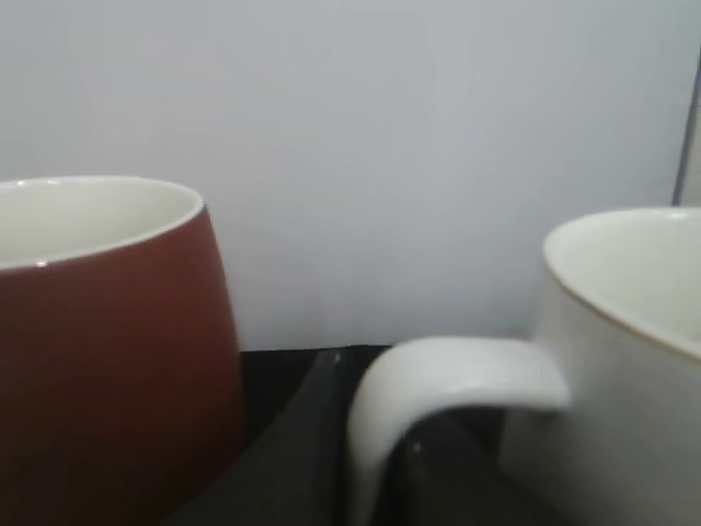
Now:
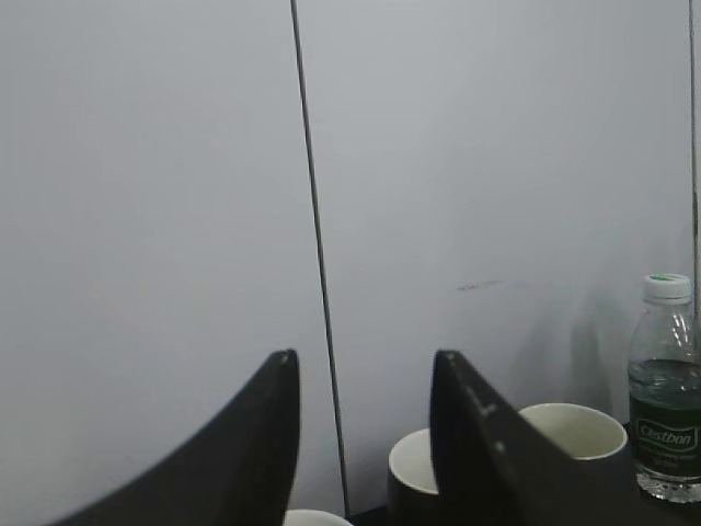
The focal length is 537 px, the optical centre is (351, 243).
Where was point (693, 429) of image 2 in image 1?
out of view
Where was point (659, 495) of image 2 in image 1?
out of view
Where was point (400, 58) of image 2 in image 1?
out of view
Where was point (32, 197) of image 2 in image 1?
out of view
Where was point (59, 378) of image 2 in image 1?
out of view
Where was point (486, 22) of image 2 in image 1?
out of view
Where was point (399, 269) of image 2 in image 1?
out of view
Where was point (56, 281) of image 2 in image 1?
out of view
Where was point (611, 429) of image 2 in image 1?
out of view
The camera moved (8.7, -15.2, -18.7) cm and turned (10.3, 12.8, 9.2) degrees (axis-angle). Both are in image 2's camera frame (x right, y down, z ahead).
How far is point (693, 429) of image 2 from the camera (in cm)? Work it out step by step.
In image 1: out of view, so can't triangulate
Depth ~ 40.3 cm
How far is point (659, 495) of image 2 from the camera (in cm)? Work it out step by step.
In image 1: out of view, so can't triangulate
Depth ~ 42.1 cm
